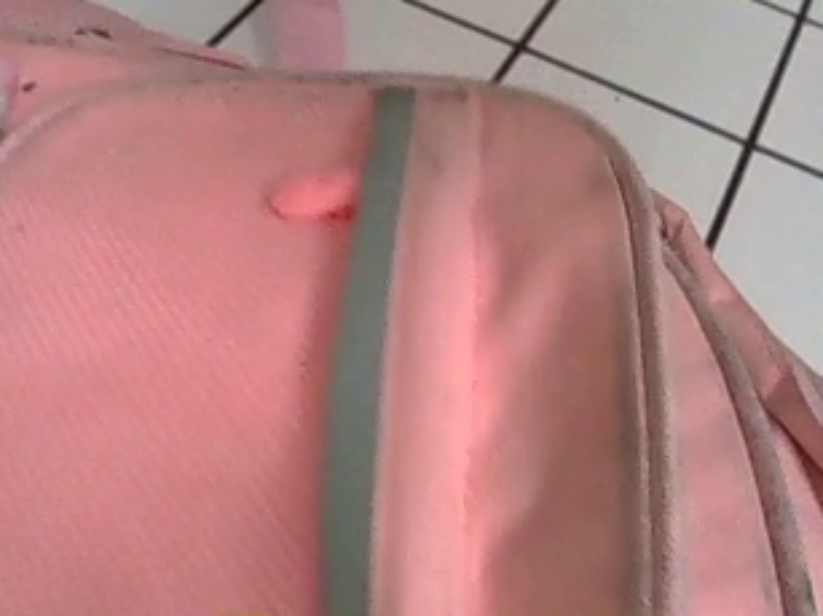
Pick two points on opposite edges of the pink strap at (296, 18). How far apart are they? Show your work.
Physical size: about 2.7 cm
Endpoints: (272, 18), (341, 18)
Size in the image = 341 - 272 = 69 px
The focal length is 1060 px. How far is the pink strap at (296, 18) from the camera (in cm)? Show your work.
Depth = focal length * physical size / size in the image = 1060 * 2.7 / 69 = 41.5 cm
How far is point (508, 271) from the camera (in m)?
0.209
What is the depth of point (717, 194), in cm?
39.6
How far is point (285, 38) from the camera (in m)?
0.410
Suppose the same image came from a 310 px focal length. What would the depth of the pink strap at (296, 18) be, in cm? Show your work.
Depth = focal length * physical size / size in the image = 310 * 2.7 / 69 = 12.1 cm
